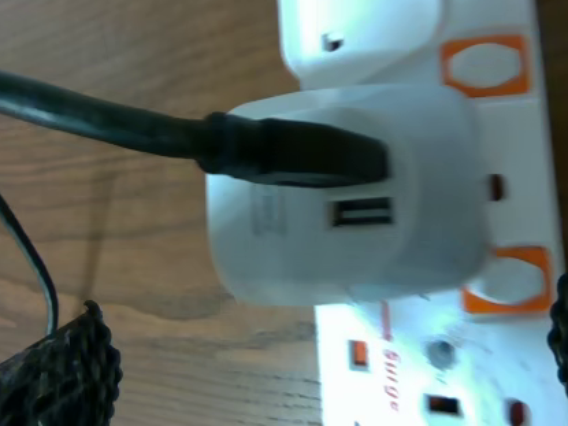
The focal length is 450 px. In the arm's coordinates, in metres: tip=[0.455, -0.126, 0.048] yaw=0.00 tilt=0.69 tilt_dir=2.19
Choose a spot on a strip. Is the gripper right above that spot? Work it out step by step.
Strip: at (336, 371)
Spot straight below the gripper: (366, 315)
Offset right in the picture ≈ -0.010 m
Offset up in the picture ≈ -0.018 m
Picture right, in the arm's axes = (cos(yaw), sin(yaw)) = (cos(0.00), sin(0.00)) = (1.000, 0.000)
Picture up, in the arm's axes = (-sin(yaw), cos(yaw)) = (0.000, 1.000)
Move = offset right × picture right + offset up × picture up = -0.010 × (1.000, 0.000) + (-0.018) × (0.000, 1.000) = (-0.010, -0.018) m
Target = tip + move = (0.455, -0.126) + (-0.010, -0.018) = (0.445, -0.144) m
Distance to move = √((-0.010)² + (-0.018)²) = 0.021 m
Lined up (within 0.02 m)? 0.021 ≥ 0.02, so no
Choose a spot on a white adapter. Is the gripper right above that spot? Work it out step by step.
White adapter: at (349, 213)
Spot straight below the gripper: (366, 315)
Offset right in the picture ≈ 0.009 m (as if seen from straight overhead; perspective puts the point's pixel left of the landing spot)
Offset up in the picture ≈ 0.027 m
Picture right, in the arm's axes = (cos(yaw), sin(yaw)) = (cos(0.00), sin(0.00)) = (1.000, 0.000)
Picture up, in the arm's axes = (-sin(yaw), cos(yaw)) = (0.000, 1.000)
Move = offset right × picture right + offset up × picture up = 0.009 × (1.000, 0.000) + 0.027 × (0.000, 1.000) = (0.009, 0.027) m
Target = tip + move = (0.455, -0.126) + (0.009, 0.027) = (0.464, -0.099) m
Distance to move = √(0.009² + 0.027²) = 0.028 m
Lined up (within 0.02 m)? 0.028 ≥ 0.02, so no
